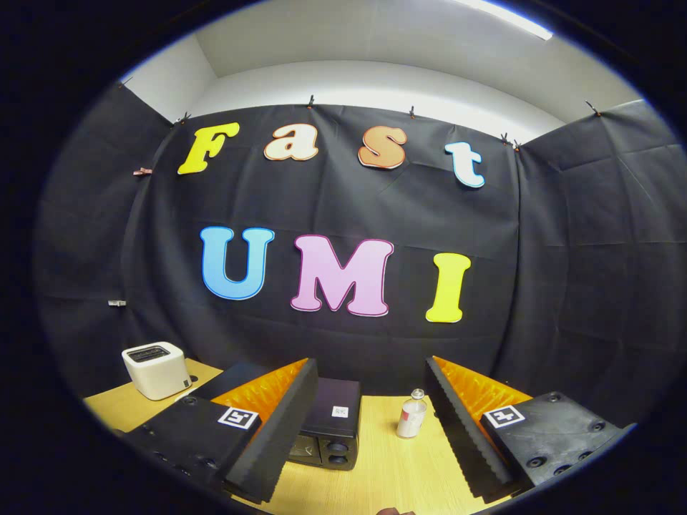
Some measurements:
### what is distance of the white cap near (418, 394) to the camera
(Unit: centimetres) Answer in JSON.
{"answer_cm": 43.8}

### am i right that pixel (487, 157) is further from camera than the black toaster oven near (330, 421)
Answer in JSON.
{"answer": true}

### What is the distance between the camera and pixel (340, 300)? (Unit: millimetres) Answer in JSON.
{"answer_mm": 841}

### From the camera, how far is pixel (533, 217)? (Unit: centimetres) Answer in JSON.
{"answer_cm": 77.0}

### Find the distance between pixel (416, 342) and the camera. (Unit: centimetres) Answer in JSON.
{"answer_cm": 82.0}

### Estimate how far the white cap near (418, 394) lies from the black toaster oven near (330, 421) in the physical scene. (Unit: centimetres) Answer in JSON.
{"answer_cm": 23.8}

